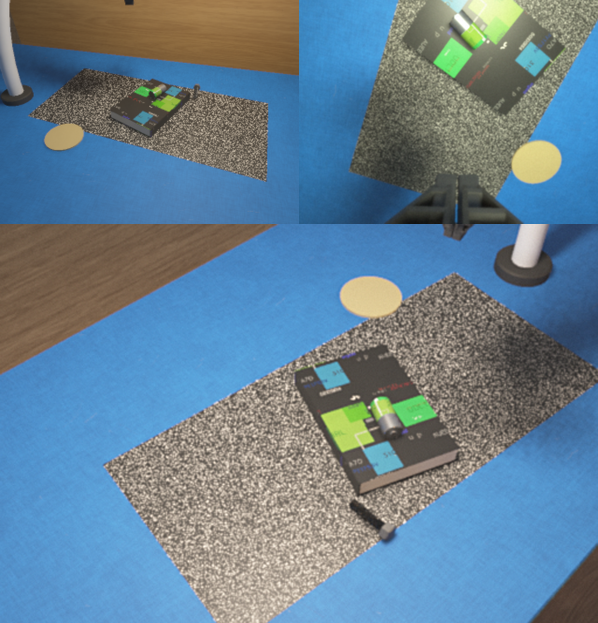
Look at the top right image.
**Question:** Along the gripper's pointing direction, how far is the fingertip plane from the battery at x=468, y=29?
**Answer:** About 22.5 cm.

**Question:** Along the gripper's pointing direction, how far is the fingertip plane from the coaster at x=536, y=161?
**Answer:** About 27.0 cm.

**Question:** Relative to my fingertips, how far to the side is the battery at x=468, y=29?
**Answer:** Best guess: 1.1 cm right.

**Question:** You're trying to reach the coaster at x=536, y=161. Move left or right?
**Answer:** Right, judging by the image.

